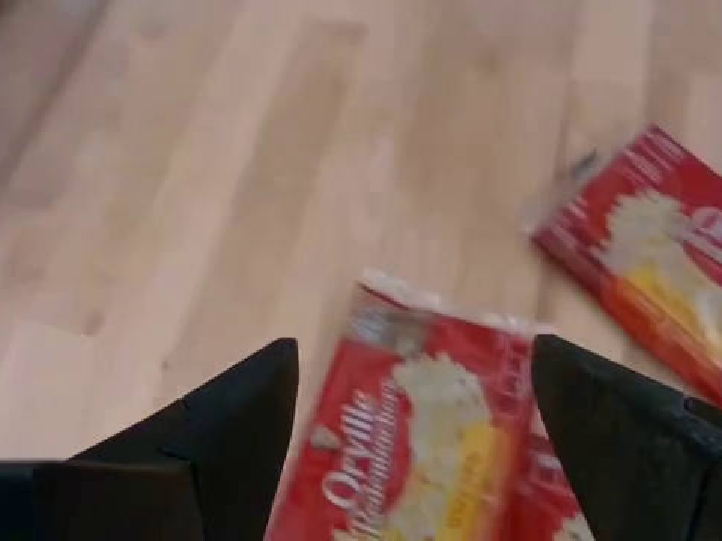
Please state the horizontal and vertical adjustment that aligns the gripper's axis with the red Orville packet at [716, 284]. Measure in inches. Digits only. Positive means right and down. [6.5, 1.3]
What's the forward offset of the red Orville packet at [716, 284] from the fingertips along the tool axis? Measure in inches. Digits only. 5.4
